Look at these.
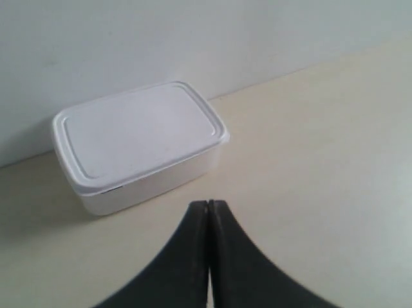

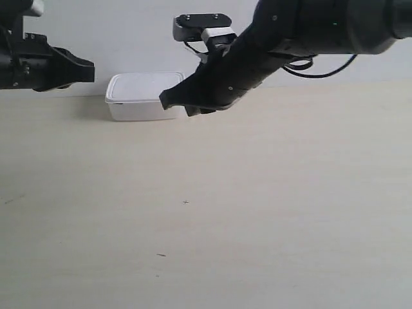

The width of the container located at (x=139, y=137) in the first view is nineteen centimetres.
